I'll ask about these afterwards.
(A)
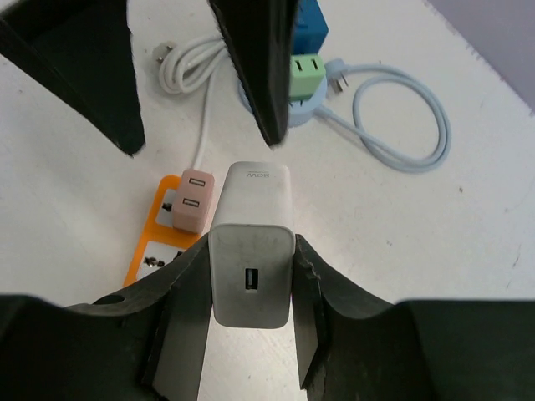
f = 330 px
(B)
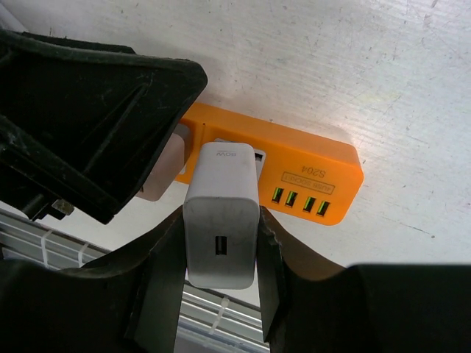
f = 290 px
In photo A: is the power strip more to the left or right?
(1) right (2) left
(2)
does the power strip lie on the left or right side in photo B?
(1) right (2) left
(1)
